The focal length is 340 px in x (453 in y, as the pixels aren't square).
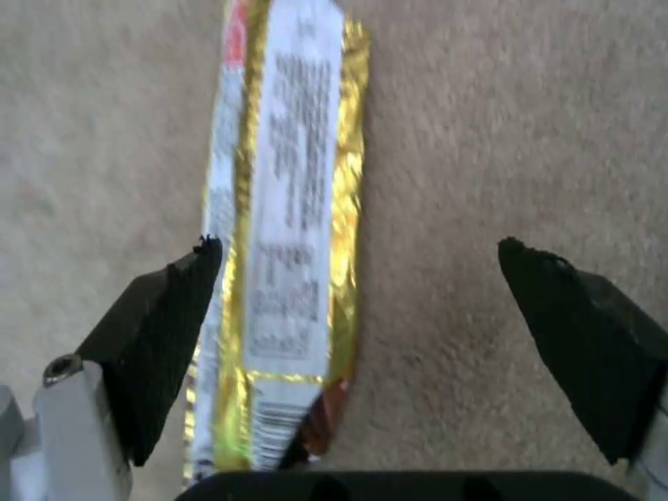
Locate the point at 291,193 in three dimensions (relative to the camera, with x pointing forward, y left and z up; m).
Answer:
(0.141, 0.018, 0.018)

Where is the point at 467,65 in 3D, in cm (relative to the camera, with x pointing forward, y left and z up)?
(16.0, -6.3, 6.6)

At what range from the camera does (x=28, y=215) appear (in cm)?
18.1

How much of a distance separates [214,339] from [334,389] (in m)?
0.05

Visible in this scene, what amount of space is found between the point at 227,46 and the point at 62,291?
0.13 m

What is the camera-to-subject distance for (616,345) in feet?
0.25

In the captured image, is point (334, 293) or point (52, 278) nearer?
point (334, 293)

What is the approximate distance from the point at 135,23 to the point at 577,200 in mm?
234

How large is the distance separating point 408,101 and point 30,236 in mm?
204

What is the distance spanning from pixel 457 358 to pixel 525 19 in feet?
0.40

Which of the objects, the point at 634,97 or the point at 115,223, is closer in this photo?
the point at 634,97

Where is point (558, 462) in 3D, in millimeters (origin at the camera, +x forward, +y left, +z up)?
(134, -88, -63)

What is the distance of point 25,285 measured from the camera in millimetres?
176

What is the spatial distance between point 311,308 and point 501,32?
5.19 inches

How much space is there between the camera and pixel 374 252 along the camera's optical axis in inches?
6.07

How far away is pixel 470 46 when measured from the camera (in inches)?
6.34

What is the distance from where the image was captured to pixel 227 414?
13.6cm

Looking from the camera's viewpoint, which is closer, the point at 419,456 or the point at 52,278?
the point at 419,456

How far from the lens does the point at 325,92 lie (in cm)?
15.2

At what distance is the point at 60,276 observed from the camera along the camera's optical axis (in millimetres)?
174

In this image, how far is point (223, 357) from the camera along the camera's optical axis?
0.14 m
